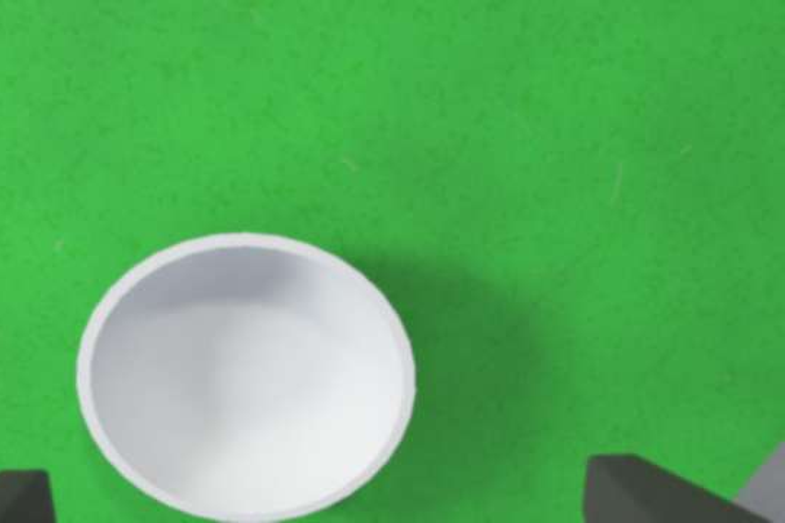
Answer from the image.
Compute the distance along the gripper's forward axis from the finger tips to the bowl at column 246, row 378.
approx. 10.2 cm
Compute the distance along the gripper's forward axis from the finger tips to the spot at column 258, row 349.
approx. 10.2 cm
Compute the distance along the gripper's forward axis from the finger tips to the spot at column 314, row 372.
approx. 10.2 cm
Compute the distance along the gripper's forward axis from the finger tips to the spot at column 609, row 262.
approx. 10.6 cm
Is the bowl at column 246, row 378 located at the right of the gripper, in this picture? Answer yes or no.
no
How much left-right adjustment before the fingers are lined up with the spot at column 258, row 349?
left: 1.5 cm
